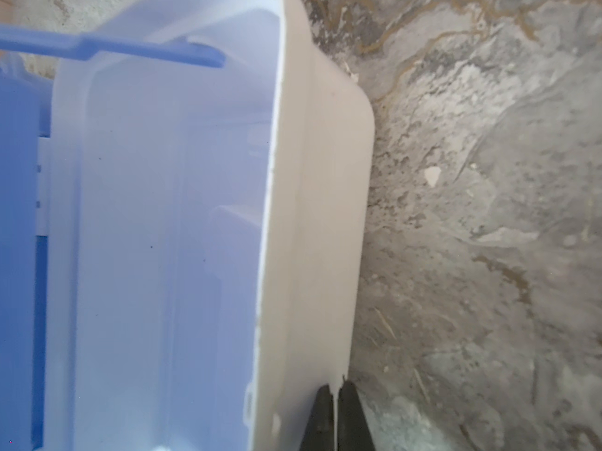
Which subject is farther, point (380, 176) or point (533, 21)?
point (380, 176)

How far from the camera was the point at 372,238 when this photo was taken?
0.361 ft

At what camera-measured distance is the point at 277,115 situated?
6.4 cm

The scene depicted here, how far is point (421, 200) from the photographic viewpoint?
9.8cm

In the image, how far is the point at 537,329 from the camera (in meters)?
0.077

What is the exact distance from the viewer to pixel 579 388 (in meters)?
0.071

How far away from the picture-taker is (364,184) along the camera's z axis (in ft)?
0.345

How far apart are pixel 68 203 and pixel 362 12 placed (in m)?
0.143

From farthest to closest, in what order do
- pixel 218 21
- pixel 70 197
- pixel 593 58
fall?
1. pixel 70 197
2. pixel 218 21
3. pixel 593 58

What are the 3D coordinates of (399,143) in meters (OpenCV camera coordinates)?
(0.034, -0.026, 0.103)

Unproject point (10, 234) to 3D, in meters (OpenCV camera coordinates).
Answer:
(-0.100, 0.003, 0.118)

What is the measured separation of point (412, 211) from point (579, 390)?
61 millimetres

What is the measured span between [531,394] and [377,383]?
4.7cm

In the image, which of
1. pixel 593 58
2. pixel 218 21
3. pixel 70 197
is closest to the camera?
pixel 593 58

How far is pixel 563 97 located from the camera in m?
0.073

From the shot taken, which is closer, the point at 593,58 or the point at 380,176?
the point at 593,58

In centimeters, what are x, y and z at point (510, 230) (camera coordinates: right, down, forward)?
(5.9, 0.1, 8.1)

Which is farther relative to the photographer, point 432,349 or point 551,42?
point 432,349

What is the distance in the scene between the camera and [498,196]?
0.083 m

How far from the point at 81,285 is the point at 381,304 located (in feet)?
0.450

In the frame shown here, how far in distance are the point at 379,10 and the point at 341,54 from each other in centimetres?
1.9

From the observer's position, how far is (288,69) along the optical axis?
0.064m

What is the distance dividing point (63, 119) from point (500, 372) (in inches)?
7.19
